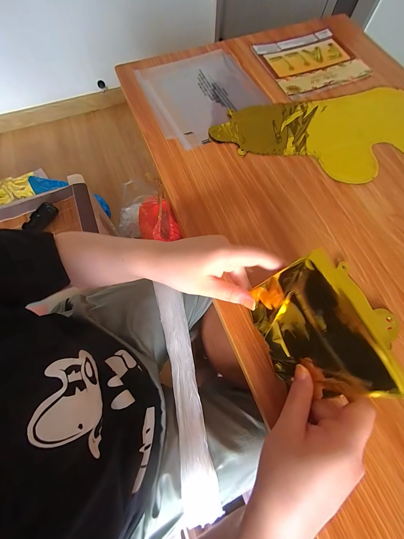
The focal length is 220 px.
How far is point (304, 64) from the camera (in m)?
0.446
